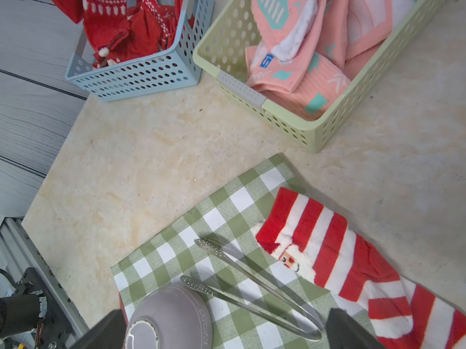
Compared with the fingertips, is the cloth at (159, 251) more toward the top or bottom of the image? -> top
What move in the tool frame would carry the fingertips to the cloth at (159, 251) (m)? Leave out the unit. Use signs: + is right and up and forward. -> (-0.106, -0.126, +0.185)
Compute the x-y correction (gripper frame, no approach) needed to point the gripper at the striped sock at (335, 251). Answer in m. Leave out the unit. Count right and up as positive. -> (+0.110, -0.057)
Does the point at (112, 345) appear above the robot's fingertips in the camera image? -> no
